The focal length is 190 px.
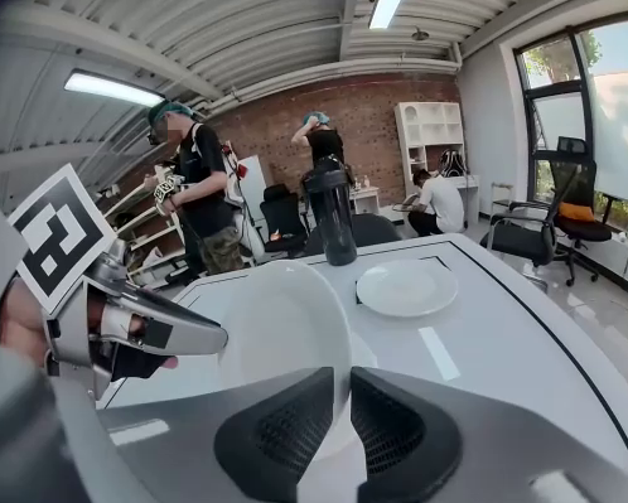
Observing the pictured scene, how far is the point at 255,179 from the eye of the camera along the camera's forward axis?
8.045 ft

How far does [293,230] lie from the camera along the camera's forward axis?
2424mm

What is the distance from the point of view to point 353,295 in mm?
291

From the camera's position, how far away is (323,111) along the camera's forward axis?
102.59 inches

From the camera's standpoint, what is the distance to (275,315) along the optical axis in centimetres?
16.1

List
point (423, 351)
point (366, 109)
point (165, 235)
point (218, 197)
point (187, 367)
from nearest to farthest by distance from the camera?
point (423, 351) < point (187, 367) < point (218, 197) < point (366, 109) < point (165, 235)

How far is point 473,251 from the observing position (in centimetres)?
30.0

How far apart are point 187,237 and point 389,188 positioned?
10.034 feet

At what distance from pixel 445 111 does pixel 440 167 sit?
3.088ft

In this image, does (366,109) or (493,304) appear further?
(366,109)

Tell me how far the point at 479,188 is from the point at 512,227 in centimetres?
191.7

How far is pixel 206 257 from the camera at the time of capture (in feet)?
3.77

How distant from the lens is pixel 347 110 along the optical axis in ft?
8.43

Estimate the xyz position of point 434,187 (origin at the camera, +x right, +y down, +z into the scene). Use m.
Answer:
(1.188, -0.683, 1.663)

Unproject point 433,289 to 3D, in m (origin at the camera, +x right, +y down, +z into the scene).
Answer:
(0.176, 0.054, 0.245)

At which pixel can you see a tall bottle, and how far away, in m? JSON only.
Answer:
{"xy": [338, 216], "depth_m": 0.355}

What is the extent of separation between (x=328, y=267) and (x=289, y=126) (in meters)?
3.06

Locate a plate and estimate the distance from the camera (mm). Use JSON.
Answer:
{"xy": [276, 324], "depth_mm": 158}

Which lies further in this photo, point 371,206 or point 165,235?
point 165,235
